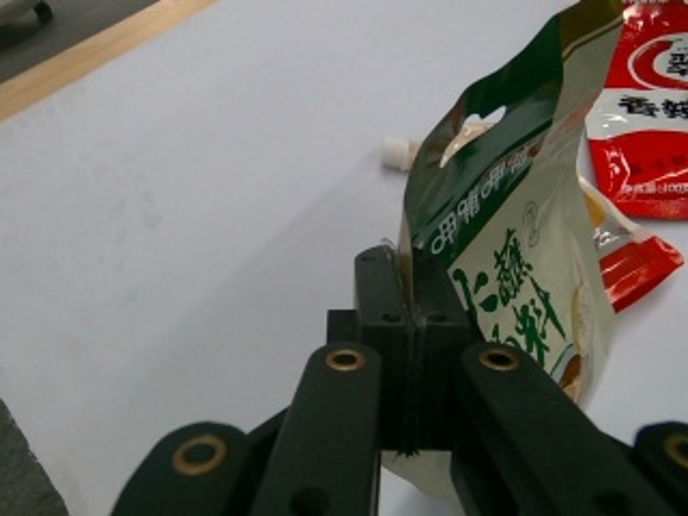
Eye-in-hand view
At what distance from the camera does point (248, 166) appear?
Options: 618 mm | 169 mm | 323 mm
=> 323 mm
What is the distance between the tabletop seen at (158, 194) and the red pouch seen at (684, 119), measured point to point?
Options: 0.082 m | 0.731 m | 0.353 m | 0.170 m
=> 0.353 m
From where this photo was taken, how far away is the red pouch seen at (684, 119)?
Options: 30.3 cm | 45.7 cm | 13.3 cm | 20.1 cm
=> 30.3 cm
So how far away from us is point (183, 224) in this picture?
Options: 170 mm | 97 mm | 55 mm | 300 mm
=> 300 mm
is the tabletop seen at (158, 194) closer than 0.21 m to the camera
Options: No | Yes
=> No
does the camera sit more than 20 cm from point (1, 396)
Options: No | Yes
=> Yes
